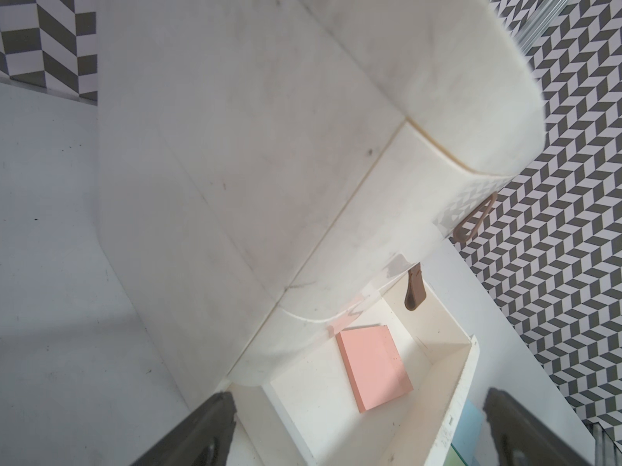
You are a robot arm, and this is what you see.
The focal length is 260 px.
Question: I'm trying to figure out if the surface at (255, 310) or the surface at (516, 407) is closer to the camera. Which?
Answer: the surface at (516, 407)

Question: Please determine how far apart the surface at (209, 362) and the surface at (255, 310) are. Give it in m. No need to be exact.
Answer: about 0.07 m

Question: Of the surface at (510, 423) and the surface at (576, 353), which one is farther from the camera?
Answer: the surface at (576, 353)

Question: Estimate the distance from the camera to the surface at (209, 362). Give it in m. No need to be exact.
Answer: about 0.16 m

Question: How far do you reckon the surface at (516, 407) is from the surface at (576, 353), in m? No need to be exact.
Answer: about 0.74 m

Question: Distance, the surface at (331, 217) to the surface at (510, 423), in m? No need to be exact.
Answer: about 0.08 m

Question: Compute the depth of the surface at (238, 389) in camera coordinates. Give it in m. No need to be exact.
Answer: about 0.18 m

